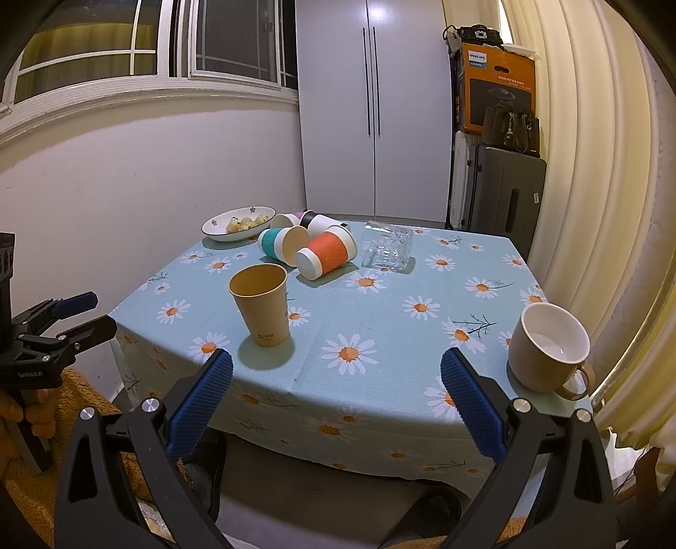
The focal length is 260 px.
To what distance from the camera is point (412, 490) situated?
0.44m

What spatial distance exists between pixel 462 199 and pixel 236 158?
4.073 ft

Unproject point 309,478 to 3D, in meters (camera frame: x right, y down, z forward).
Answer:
(-0.061, 0.475, 0.492)

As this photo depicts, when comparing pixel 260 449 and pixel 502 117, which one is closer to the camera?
pixel 260 449

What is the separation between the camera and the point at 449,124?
1287mm

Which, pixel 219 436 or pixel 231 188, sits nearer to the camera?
pixel 219 436

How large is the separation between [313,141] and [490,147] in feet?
3.73

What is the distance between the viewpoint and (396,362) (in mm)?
285

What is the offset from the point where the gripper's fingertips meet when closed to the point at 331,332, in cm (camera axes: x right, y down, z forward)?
(-0.6, 3.0, 20.6)

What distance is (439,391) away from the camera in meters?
0.24

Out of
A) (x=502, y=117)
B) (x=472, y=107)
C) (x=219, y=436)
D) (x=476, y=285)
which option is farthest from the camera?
(x=472, y=107)

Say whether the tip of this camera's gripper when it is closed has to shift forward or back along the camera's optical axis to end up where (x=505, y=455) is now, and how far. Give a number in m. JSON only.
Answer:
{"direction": "back", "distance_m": 0.084}

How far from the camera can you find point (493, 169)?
0.95 m

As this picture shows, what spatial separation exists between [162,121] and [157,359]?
0.80 meters

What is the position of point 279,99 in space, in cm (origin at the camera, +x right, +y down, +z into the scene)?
(-33.5, -110.6, 126.5)

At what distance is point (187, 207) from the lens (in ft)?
2.81

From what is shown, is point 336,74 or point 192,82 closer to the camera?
point 192,82

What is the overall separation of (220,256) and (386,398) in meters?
0.47

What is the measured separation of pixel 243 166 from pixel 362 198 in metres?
0.87

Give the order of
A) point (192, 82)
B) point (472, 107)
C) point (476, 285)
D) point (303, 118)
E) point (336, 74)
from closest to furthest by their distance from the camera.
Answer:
point (476, 285) < point (192, 82) < point (472, 107) < point (336, 74) < point (303, 118)

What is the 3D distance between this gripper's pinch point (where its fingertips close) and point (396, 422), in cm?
15.7

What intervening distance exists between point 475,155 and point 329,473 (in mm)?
1429

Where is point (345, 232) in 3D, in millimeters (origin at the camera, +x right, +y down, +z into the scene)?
(19, -84, 447)

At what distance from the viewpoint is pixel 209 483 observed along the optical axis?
0.41 metres

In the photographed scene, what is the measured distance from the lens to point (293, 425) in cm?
29.8

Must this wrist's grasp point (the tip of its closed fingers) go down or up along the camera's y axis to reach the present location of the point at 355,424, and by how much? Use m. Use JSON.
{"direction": "down", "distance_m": 0.117}

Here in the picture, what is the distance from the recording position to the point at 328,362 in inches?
11.47
